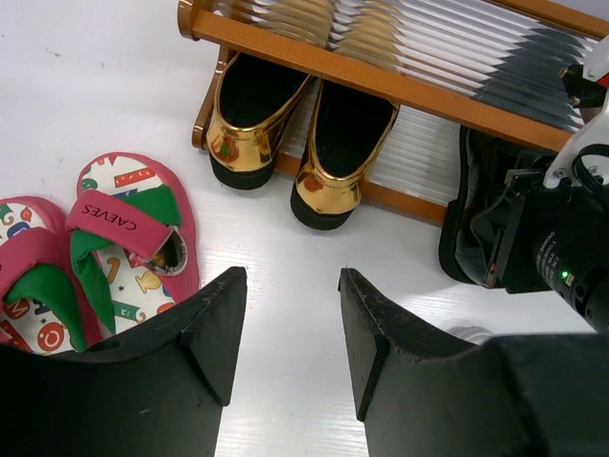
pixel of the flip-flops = (125, 229)
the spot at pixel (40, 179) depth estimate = 41.0cm
